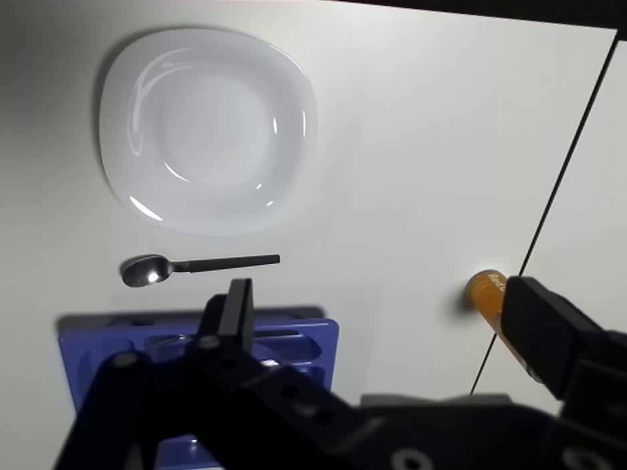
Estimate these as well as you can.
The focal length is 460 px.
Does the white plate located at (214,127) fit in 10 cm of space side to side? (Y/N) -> N
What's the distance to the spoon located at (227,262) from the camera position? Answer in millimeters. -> 570 mm.
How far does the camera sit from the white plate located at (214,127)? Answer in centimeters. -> I'd estimate 49.1 cm.
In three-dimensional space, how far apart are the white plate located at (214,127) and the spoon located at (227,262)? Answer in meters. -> It's about 0.169 m.
